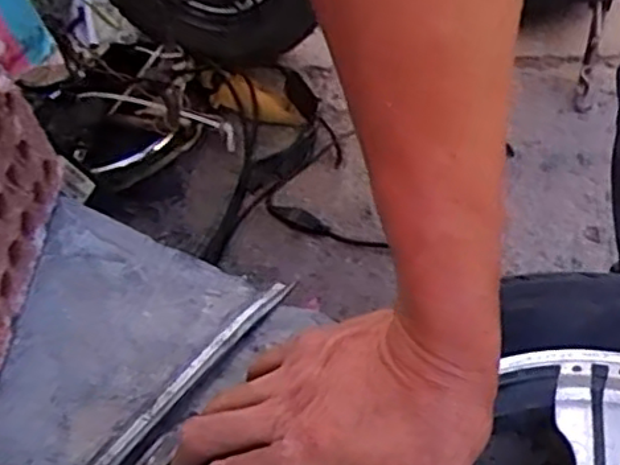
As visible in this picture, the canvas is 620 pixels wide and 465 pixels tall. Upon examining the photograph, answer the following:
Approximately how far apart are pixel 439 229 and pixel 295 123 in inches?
39.68

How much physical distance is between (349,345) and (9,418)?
25.7 centimetres

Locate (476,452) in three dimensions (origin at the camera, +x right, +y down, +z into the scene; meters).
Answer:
(0.076, 0.100, 0.334)

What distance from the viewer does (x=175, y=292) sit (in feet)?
1.811

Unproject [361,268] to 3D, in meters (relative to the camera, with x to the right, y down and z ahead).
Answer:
(0.073, 0.051, 1.045)

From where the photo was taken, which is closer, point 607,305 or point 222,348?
point 607,305

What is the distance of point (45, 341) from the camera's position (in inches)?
21.15

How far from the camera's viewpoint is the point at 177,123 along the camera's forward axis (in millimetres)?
1214

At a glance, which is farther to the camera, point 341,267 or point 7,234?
point 341,267

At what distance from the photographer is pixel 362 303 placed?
100.7 cm

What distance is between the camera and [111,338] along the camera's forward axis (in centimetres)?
52.9

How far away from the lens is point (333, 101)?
129.7 centimetres

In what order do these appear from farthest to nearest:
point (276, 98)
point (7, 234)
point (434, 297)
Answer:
point (276, 98) → point (7, 234) → point (434, 297)

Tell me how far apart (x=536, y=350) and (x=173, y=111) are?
906mm

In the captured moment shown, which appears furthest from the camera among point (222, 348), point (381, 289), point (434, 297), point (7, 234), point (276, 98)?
point (276, 98)

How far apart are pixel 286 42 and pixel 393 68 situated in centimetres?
112.1

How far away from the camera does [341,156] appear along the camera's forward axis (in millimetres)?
1209

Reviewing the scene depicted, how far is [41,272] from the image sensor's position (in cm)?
58.5

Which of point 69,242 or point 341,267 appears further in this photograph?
point 341,267

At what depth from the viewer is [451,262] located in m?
0.315

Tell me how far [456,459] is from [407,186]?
0.408 feet

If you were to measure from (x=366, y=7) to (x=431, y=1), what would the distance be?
2.3 cm

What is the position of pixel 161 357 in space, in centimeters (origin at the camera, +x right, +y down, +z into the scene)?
(-9.8, 8.4, 51.4)
